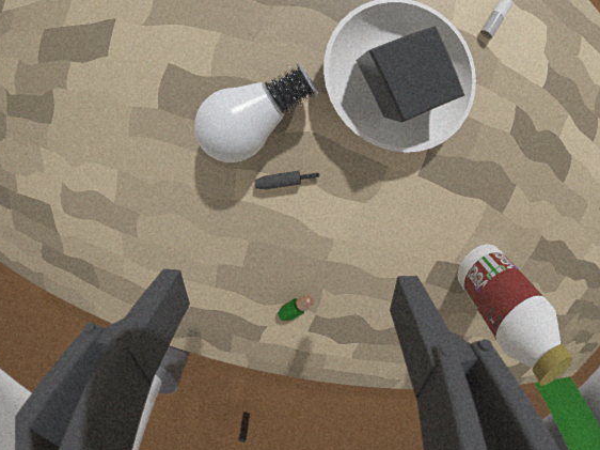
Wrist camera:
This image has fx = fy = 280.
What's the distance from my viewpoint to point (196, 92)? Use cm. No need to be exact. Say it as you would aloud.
Eighteen centimetres.
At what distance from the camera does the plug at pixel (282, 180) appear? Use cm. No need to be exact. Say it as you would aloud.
Nineteen centimetres.
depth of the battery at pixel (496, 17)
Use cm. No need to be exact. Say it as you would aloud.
Thirteen centimetres.
